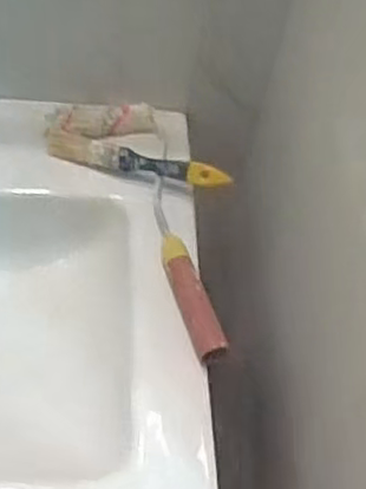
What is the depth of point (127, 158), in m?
0.728
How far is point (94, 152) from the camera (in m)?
0.704
